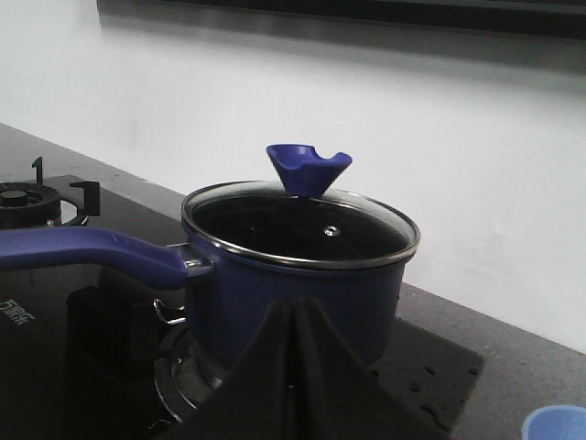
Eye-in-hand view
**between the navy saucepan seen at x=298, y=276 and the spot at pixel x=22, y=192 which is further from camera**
I think the spot at pixel x=22, y=192.

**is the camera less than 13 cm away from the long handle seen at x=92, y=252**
nope

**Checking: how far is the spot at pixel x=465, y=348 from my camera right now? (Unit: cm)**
Roughly 45.8 cm.

